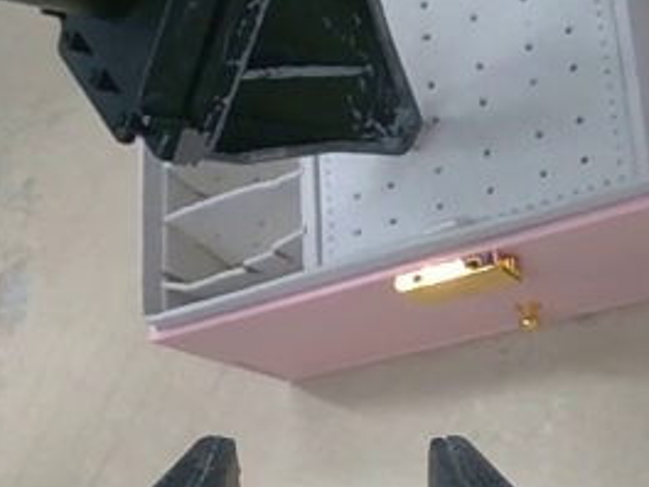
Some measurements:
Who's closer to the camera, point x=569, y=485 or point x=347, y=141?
Going with point x=347, y=141.
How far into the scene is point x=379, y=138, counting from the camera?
About 305 millimeters.
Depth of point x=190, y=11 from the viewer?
229 millimeters or so.
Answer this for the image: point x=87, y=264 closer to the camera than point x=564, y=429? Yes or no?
no
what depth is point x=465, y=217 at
Roughly 305 millimeters from the viewpoint.
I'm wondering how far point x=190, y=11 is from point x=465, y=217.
Roughly 110 millimeters.
